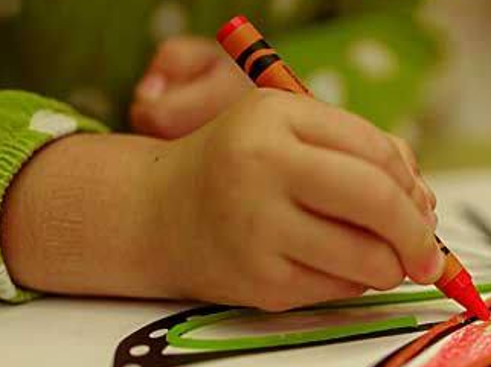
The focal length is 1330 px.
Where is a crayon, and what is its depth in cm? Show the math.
Position in the image: (287, 79)
Endpoints: (229, 22), (488, 317)
Apparent size = sqrt((488 - 229)**2 + (317 - 22)**2) = 393 px
Actual size ~ 8.6 cm
Distance = focal length * actual size / apparent size = 1330 * 8.6 / 393 = 29.1 cm
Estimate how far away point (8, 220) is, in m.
0.304
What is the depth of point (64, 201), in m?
0.303
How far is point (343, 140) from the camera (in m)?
0.271
